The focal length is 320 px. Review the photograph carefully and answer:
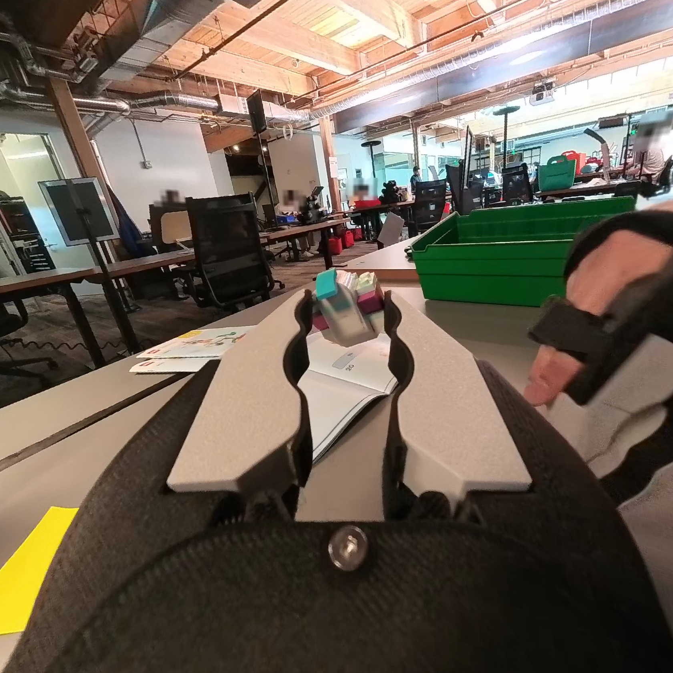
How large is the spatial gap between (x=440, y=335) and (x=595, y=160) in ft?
18.306

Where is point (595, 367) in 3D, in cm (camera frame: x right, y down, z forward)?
(10.9, 1.3, 13.1)

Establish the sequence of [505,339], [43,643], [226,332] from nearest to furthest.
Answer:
[43,643]
[505,339]
[226,332]

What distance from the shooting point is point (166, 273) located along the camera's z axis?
3972 millimetres

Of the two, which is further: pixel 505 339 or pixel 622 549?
pixel 505 339

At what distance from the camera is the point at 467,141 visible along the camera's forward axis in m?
1.675

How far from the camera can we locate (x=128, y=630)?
4.4cm

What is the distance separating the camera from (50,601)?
0.051 metres

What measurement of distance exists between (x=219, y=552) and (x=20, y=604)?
236 mm

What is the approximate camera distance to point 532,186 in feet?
12.974

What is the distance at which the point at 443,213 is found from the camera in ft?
14.782

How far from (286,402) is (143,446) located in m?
0.031

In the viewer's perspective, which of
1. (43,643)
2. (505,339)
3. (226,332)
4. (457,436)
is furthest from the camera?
(226,332)

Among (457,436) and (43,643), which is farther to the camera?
(457,436)

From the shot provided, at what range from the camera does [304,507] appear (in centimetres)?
21.4

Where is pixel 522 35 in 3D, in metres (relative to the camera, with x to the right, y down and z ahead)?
(2.639, -4.259, 4.334)

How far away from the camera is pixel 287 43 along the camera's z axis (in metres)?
4.667

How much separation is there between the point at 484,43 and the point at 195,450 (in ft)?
22.182

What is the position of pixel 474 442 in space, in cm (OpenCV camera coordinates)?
(3.1, 2.3, 7.0)

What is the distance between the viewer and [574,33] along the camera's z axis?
4355 mm

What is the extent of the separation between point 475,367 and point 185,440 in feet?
0.249

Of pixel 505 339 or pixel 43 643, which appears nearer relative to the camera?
pixel 43 643

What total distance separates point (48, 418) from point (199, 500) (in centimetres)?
44.5
